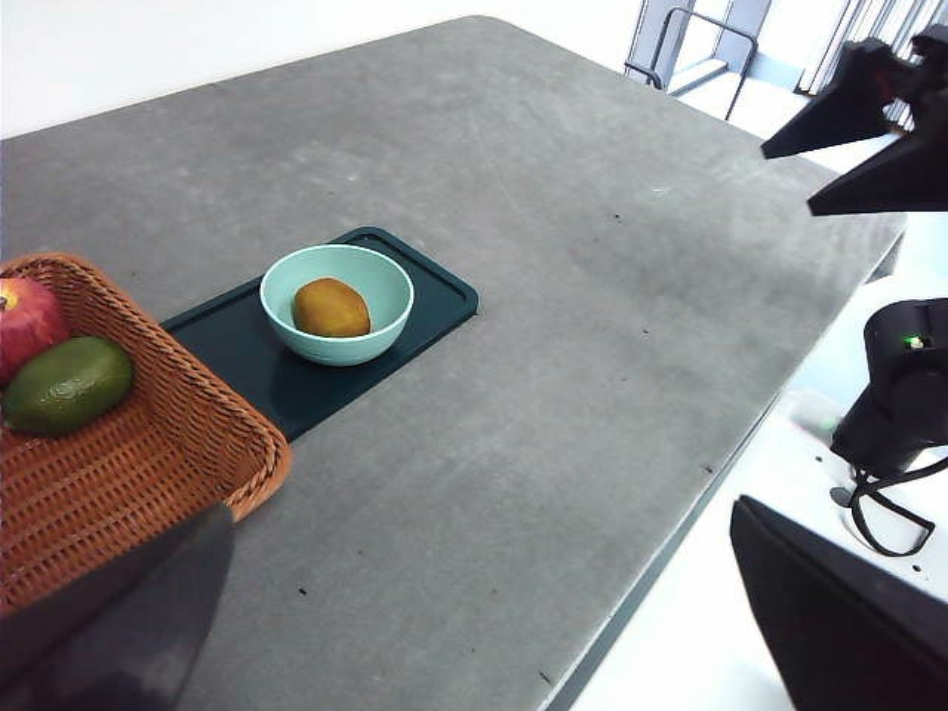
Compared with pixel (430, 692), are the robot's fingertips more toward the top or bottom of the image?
top

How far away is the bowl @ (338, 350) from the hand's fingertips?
roughly 41.3 cm

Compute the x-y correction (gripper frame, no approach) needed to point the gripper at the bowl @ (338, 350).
left by 11.4 cm, down by 10.6 cm

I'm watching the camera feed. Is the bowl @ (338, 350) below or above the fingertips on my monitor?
above

